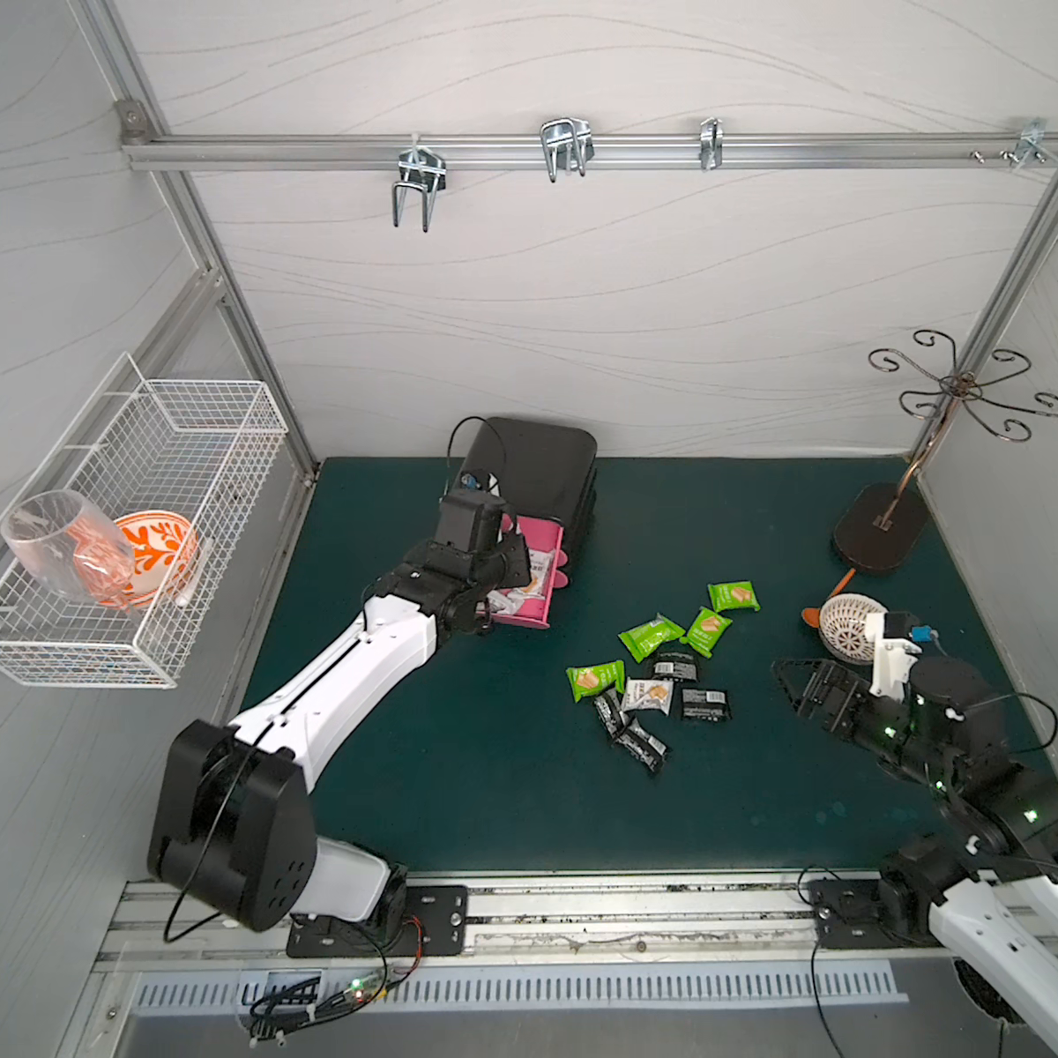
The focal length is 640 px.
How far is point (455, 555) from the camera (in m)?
0.65
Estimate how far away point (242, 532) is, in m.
0.73
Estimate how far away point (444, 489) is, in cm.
65.5
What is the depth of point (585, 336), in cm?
109.2
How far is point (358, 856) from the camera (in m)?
0.62
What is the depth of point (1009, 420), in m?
0.82
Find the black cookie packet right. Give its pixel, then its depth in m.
(706, 704), 0.914 m
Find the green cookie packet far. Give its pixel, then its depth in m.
(727, 596), 1.036 m
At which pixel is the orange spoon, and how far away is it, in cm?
(810, 616), 100.5 cm
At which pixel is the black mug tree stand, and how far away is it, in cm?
(882, 528), 112.3 cm
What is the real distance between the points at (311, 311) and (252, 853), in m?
0.85
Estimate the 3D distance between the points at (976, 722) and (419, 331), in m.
0.93
